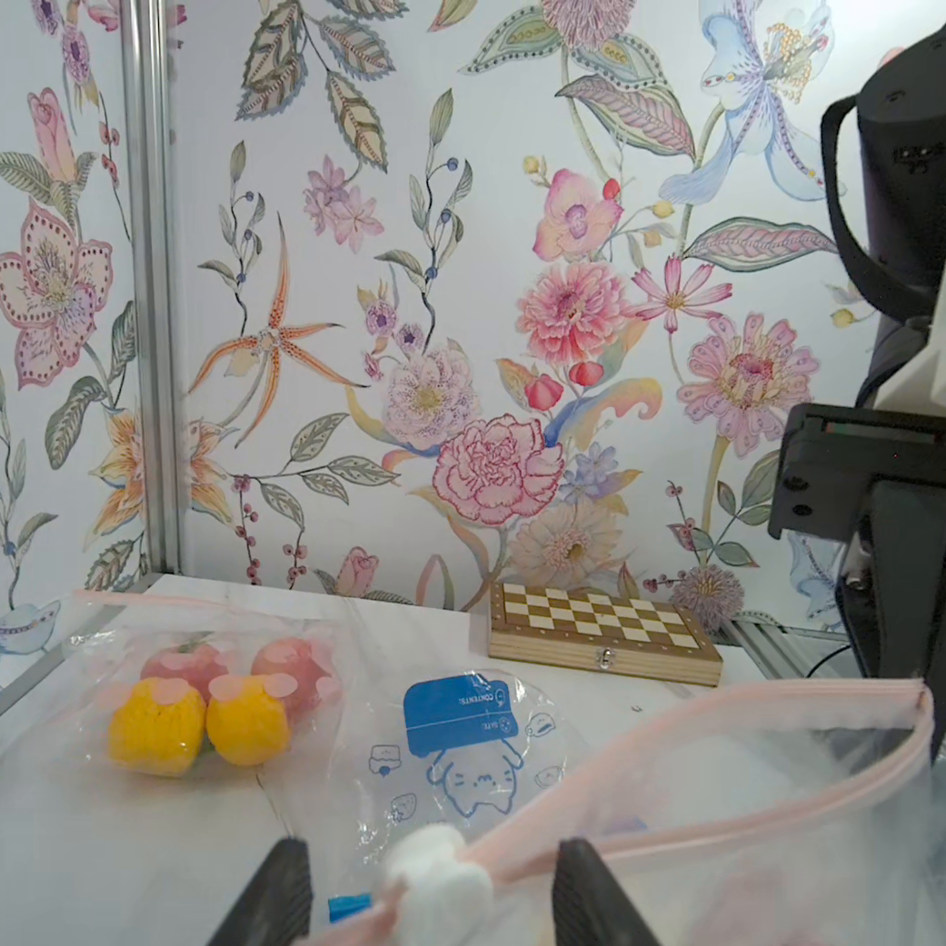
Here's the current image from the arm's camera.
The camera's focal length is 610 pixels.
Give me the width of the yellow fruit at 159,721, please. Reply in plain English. From the image, the width of the yellow fruit at 159,721 is estimated at 0.063m.
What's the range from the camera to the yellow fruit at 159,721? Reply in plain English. The distance from the camera to the yellow fruit at 159,721 is 0.419m.
